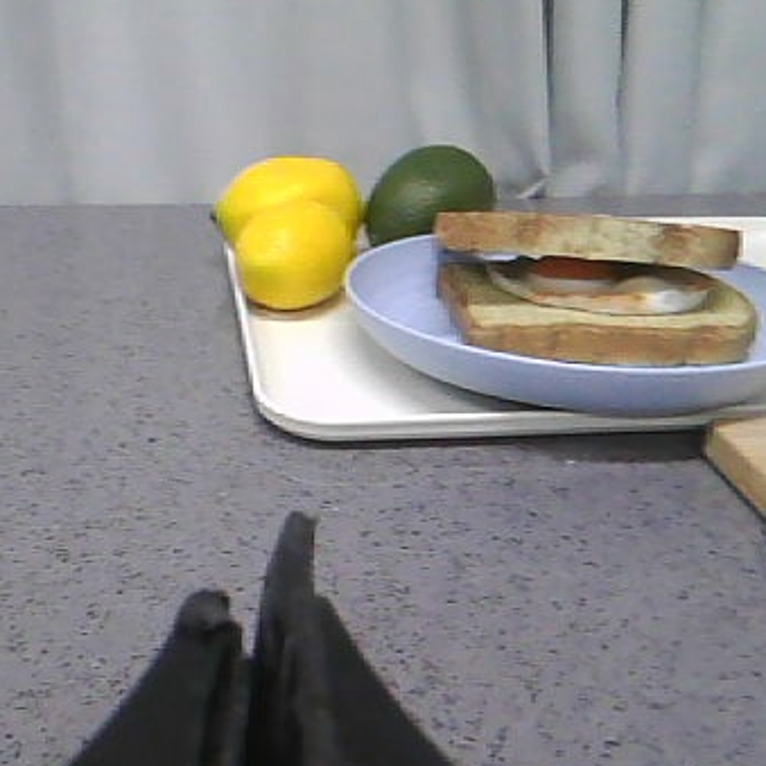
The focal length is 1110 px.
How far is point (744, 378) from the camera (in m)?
0.452
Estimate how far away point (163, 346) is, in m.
0.564
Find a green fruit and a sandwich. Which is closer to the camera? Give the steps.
Green fruit: at (430, 179), depth ≈ 63.7 cm
Sandwich: at (545, 285), depth ≈ 52.9 cm
Compare the depths: 52.9 < 63.7
Closer: sandwich
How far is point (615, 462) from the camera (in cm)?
46.8
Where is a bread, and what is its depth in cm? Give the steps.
Location: (495, 319)
Opposite edges: (451, 310), (756, 320)
Apparent span = √((756 - 451)² + (320 - 310)²) = 305 px
Physical span ≈ 14.1 cm
Distance = focal length · physical span / apparent span = 1110 · 14.1 / 305 = 51.3 cm
